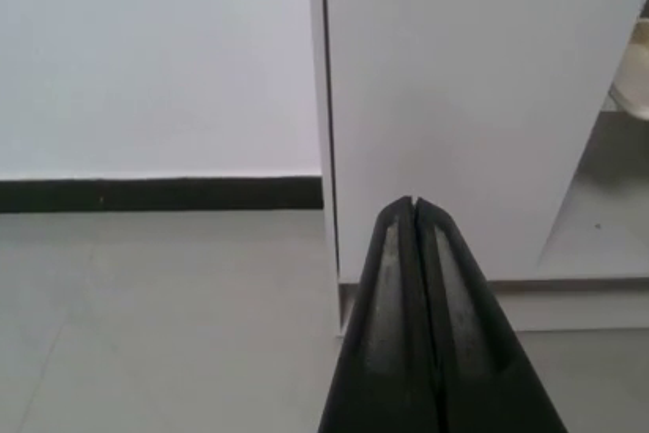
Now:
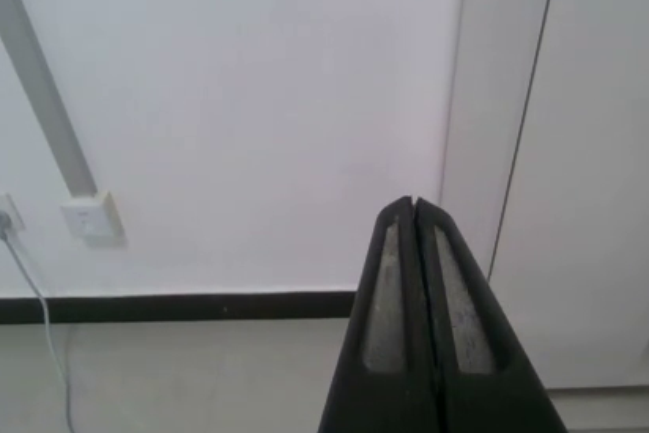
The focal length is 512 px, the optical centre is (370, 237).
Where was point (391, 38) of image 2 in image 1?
out of view
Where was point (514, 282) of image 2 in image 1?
[354, 128]
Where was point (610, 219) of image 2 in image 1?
[468, 30]
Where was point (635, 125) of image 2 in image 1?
out of view
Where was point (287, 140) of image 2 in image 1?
out of view
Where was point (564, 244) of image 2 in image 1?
[411, 70]
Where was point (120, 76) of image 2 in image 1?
out of view
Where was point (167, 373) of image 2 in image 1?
[21, 269]
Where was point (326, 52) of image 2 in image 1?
out of view
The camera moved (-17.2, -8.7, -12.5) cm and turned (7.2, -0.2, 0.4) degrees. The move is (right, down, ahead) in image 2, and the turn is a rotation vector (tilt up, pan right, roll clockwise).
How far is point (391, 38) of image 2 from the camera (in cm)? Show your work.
Same point in image 1: out of view, so can't triangulate
Depth ~ 64.7 cm
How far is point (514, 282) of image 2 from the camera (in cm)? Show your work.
Same point in image 1: (354, 128)
Lens distortion: small
Corrected for the turn = (354, 128) rotated by (-7.2, 0.2, -0.4) degrees = (356, 194)
Shift in x = 356 - 514 = -158 px
Pixels from centre = 356 - 370 = -14 px
Depth = (focal length * move right - pixels from centre * move ahead) / shift = (512 * (-17.2) - (-14) * (-12.5)) / (-158) = (-8806.4 - 175) / (-158) = -8981.4 / (-158) = 56.8 cm
